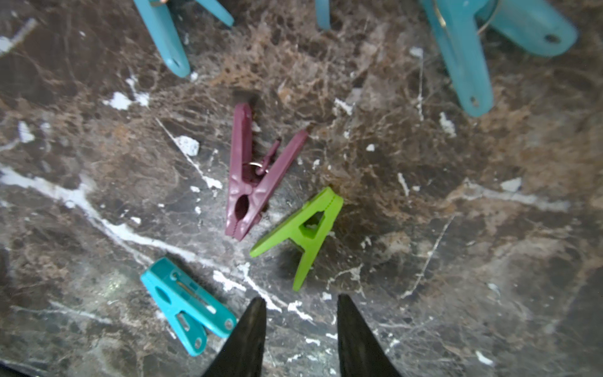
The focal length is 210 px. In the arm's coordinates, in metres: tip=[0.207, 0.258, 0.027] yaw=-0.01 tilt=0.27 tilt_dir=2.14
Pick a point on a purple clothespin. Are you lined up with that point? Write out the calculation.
Purple clothespin: at (254, 182)
Where the gripper would land: (306, 282)
Offset right in the image ≈ -0.022 m
Offset up in the image ≈ 0.052 m
Image right, in the arm's axes = (cos(yaw), sin(yaw)) = (cos(-0.01), sin(-0.01)) = (1.000, -0.010)
Image up, in the arm's axes = (-sin(yaw), cos(yaw)) = (0.010, 1.000)
Move = offset right * image right + offset up * image up = -0.022 * (1.000, -0.010) + 0.052 * (0.010, 1.000) = (-0.021, 0.052) m
New position = tip + move = (0.207, 0.258) + (-0.021, 0.052) = (0.186, 0.310) m
Length of the move = sqrt((-0.021)^2 + 0.052^2) = 0.056 m
Lined up (within 0.02 m)? 0.056 >= 0.02, so no
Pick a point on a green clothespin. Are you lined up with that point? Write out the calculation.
Green clothespin: at (306, 232)
Where the gripper would land: (306, 282)
Offset right in the image ≈ 0.001 m
Offset up in the image ≈ 0.030 m
Image right, in the arm's axes = (cos(yaw), sin(yaw)) = (cos(-0.01), sin(-0.01)) = (1.000, -0.010)
Image up, in the arm's axes = (-sin(yaw), cos(yaw)) = (0.010, 1.000)
Move = offset right * image right + offset up * image up = 0.001 * (1.000, -0.010) + 0.030 * (0.010, 1.000) = (0.001, 0.030) m
New position = tip + move = (0.207, 0.258) + (0.001, 0.030) = (0.208, 0.288) m
Length of the move = sqrt(0.001^2 + 0.030^2) = 0.030 m
Lined up (within 0.02 m)? 0.030 >= 0.02, so no
